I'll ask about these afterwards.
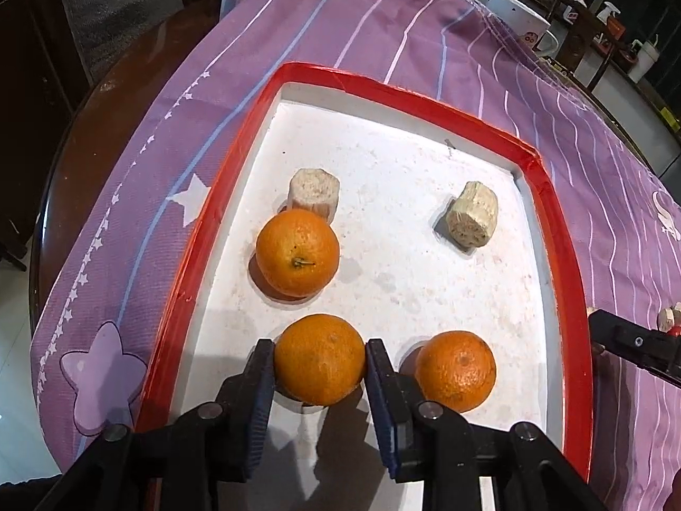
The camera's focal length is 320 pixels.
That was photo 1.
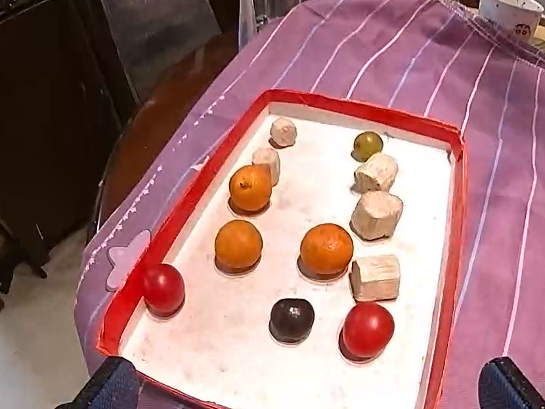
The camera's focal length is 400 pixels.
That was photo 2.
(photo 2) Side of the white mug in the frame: right.
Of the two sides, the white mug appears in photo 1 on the right.
